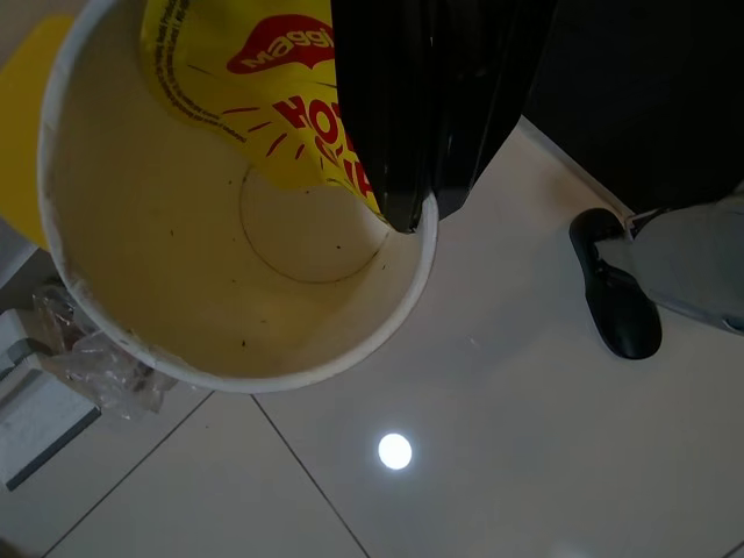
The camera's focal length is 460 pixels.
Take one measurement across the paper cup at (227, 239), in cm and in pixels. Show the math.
True span ≈ 8.1 cm
Opposite edges: (41, 115), (382, 342)
Apparent span = √((382 - 41)² + (342 - 115)²) = 410 px
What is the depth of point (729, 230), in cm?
25.3
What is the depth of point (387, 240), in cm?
15.7
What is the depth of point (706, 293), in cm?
28.8
